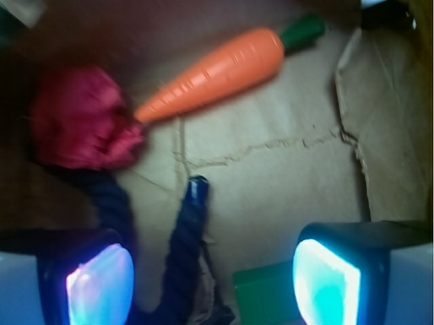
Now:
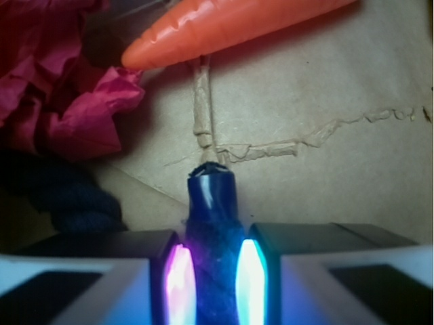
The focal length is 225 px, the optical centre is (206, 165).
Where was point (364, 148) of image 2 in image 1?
[263, 162]
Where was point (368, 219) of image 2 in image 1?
[262, 199]
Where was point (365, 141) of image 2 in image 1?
[264, 158]
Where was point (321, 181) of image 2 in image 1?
[238, 178]
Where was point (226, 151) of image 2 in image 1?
[190, 162]
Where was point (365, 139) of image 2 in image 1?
[264, 157]
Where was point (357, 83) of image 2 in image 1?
[263, 125]
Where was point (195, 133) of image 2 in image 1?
[173, 152]
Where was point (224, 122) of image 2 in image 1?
[189, 146]
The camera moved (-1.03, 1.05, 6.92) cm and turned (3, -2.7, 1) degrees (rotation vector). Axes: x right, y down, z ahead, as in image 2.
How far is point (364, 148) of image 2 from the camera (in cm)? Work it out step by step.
In image 1: (263, 162)
Lens distortion: too large to triangulate
Depth ≈ 7.4 cm
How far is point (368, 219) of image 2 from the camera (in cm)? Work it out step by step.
In image 1: (262, 199)
Lens distortion: too large to triangulate
Depth ≈ 7.1 cm
